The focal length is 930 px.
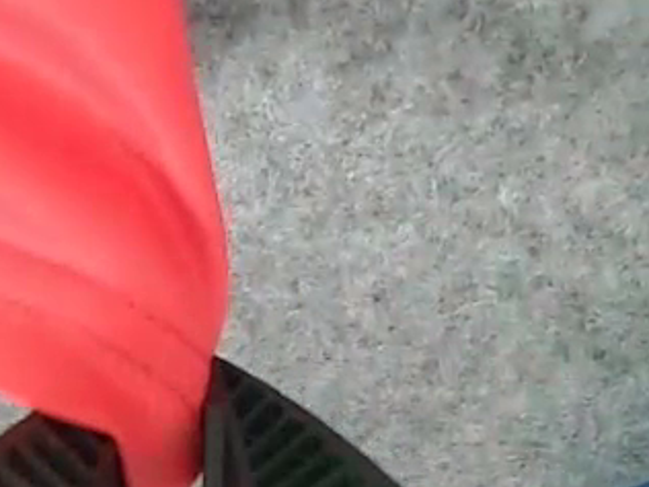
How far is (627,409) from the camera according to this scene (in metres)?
0.247

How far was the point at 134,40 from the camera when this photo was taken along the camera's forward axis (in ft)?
0.424

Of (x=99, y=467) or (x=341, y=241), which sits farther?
(x=341, y=241)

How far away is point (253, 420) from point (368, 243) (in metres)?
0.105

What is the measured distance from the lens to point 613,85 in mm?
206

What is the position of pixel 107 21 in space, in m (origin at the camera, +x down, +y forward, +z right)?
(-0.031, 0.129, -0.031)

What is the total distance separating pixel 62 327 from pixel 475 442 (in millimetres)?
151

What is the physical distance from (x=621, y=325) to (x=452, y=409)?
1.80 inches

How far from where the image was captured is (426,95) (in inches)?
8.04

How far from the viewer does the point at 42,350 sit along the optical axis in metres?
0.123

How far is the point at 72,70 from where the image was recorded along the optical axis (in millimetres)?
128

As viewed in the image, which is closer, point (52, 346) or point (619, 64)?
point (52, 346)

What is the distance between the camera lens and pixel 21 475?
10.5cm

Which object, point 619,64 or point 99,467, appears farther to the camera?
point 619,64

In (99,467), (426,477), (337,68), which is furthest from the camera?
(426,477)

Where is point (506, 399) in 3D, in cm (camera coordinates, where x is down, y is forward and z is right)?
(3.9, 24.3, 4.5)

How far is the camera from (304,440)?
0.115m

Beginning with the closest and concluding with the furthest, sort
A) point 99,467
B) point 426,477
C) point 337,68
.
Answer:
point 99,467 < point 337,68 < point 426,477

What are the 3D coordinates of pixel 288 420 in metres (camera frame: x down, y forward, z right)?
(0.023, 0.120, -0.005)

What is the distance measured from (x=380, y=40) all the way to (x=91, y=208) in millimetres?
93

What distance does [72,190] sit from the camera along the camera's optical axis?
0.410 ft

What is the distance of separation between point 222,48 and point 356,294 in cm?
6.9

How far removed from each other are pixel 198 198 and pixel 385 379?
0.118 meters
